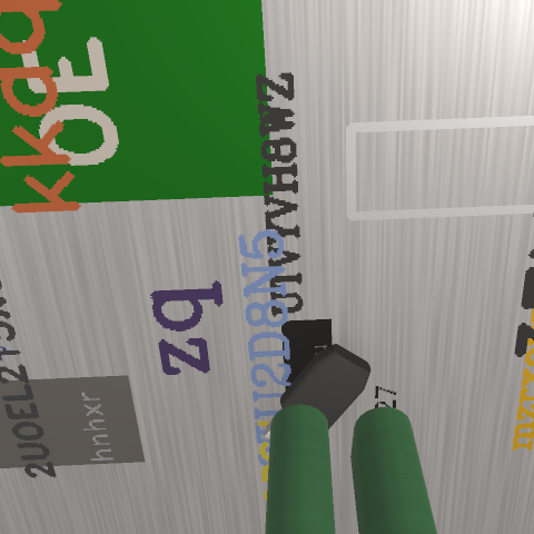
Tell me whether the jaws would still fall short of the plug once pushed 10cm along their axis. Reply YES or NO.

NO.

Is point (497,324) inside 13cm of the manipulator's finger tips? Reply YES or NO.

YES.

